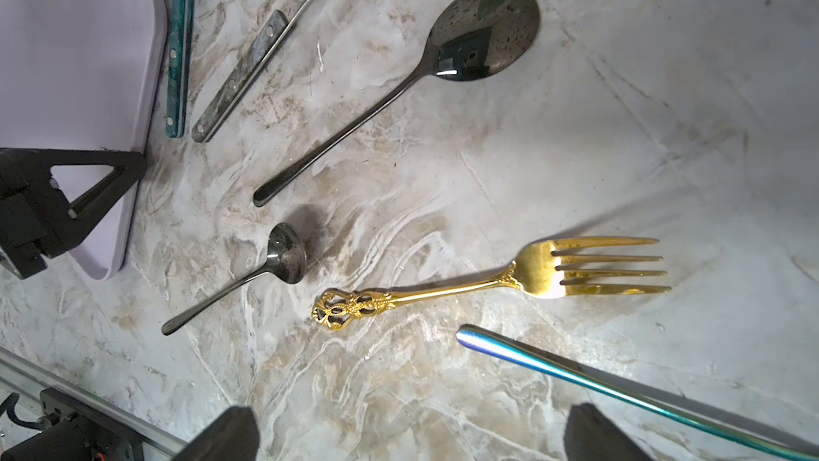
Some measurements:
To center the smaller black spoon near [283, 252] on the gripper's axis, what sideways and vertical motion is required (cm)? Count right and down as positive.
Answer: (-8.4, 3.5)
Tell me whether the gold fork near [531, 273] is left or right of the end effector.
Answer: right
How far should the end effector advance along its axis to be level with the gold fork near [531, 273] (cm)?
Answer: 9.1
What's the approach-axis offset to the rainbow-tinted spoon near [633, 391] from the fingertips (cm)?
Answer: 5.9
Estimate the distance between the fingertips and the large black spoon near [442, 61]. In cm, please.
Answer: 15.6
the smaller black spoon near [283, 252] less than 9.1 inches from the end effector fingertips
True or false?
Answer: true
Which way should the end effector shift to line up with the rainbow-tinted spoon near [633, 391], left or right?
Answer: right
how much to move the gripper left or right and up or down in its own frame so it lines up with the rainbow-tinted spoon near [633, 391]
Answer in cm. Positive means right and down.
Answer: (10.3, 5.9)
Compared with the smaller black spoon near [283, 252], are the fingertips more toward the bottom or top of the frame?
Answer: bottom
